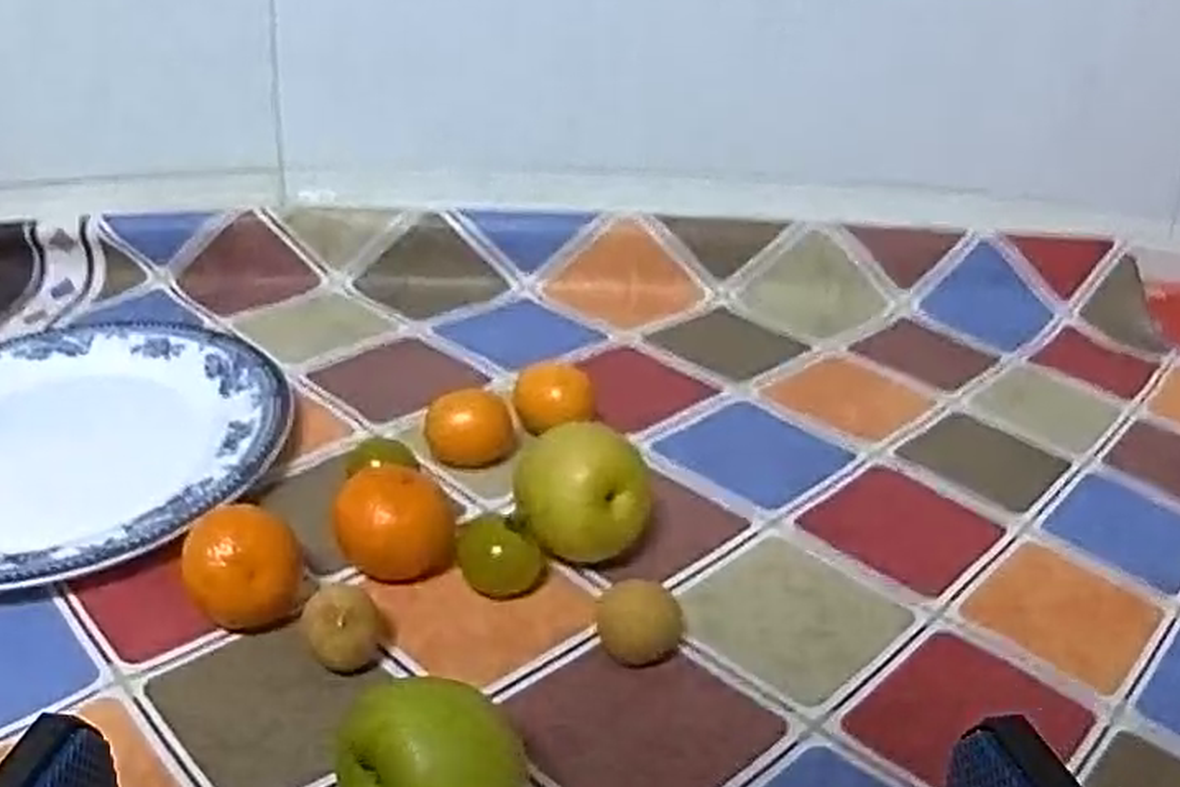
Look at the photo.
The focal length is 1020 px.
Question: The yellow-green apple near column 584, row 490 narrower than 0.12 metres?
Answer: yes

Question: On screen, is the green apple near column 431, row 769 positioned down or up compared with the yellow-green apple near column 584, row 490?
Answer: down

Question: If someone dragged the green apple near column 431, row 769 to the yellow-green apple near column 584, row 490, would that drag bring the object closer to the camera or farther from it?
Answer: farther

